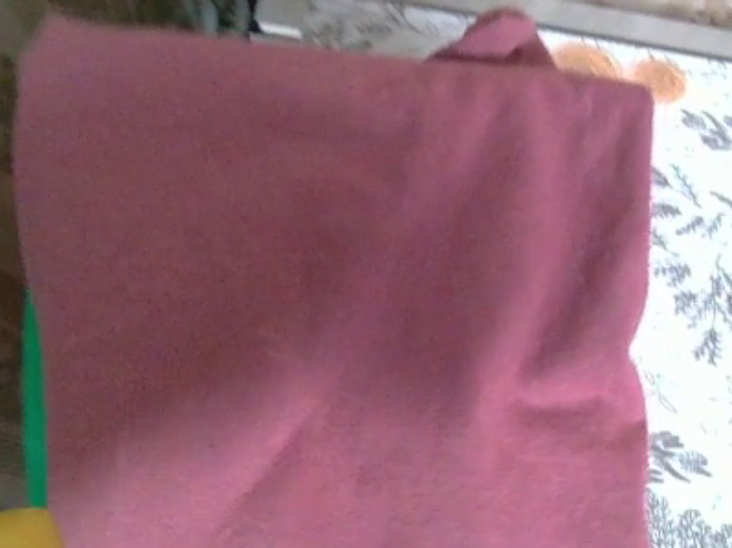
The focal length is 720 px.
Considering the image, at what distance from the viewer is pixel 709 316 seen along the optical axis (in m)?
0.32

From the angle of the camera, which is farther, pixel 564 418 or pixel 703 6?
pixel 703 6

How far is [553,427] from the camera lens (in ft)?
0.61

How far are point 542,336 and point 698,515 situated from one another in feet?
0.55

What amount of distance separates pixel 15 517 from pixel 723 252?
0.33 metres

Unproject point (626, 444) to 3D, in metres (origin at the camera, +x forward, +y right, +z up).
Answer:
(0.183, 0.068, -0.045)

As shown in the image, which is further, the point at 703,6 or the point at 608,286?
the point at 703,6

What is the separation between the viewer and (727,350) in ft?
1.04

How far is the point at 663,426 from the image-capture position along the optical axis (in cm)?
30.6

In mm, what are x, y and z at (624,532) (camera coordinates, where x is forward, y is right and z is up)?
(183, 68, -68)

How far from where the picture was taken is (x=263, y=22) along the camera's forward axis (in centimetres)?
39.0

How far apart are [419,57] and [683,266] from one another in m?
0.17

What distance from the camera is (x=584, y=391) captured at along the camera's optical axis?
18.3 cm

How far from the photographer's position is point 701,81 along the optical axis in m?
0.37

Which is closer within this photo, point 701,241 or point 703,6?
point 701,241

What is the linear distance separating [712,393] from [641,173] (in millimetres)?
176

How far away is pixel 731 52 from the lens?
38.9cm

